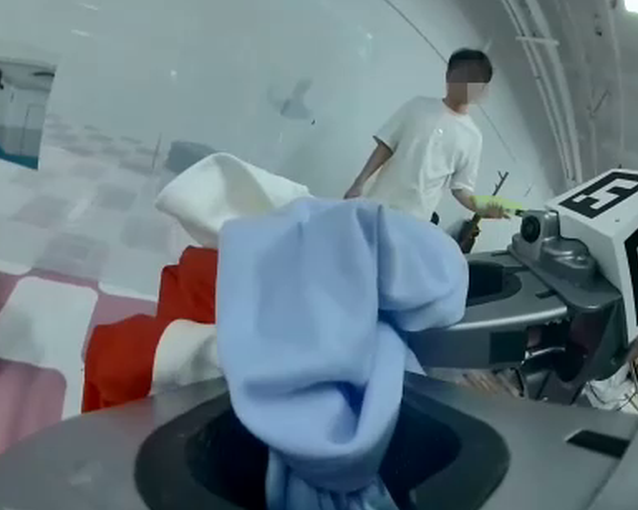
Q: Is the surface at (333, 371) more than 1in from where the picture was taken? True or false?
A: true
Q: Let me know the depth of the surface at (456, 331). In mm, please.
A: Roughly 109mm.
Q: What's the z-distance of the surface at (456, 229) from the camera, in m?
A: Maybe 2.827m.
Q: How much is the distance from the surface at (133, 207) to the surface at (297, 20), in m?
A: Straight line: 1.563m.
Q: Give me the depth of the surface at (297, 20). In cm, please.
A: It's 115.0cm away.
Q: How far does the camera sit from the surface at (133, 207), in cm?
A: The camera is 33.4cm from the surface at (133, 207).
